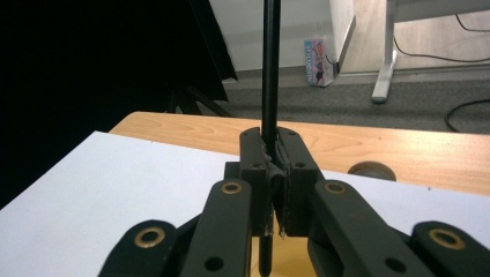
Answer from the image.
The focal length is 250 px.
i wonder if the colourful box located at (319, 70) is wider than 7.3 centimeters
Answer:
yes
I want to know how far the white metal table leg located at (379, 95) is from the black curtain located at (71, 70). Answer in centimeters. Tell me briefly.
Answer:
About 139.4 centimeters apart.
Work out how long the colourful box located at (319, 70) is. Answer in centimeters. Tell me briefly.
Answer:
27.6 centimeters or so.
